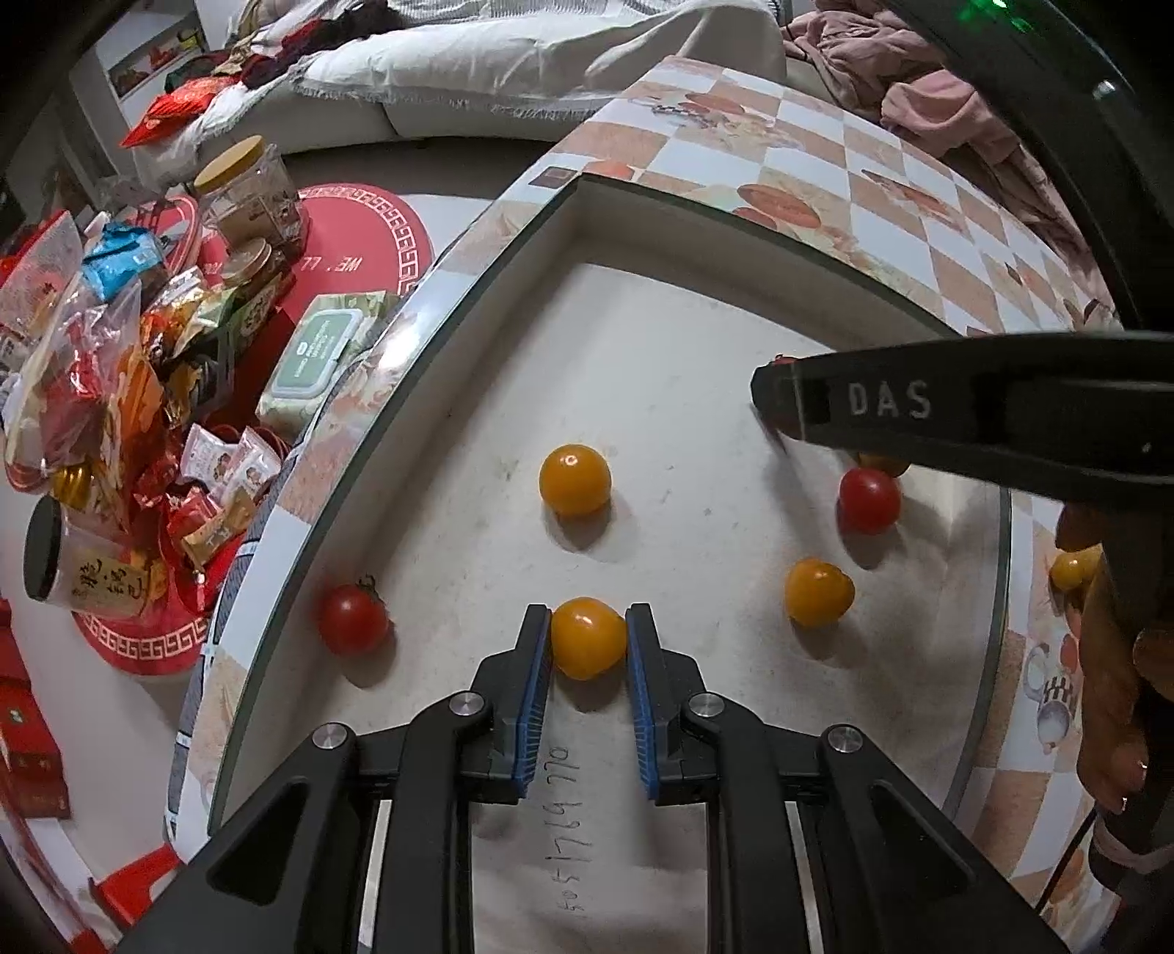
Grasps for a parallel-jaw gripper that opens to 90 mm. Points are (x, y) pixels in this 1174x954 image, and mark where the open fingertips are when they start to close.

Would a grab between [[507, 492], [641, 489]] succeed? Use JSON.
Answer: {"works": true}

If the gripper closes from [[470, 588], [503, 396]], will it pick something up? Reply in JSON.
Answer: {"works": false, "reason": "misses"}

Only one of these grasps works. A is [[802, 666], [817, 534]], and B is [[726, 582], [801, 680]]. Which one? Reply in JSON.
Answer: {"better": "A", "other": "slips"}

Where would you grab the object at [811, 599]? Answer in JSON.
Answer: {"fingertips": [[785, 532], [819, 662]]}

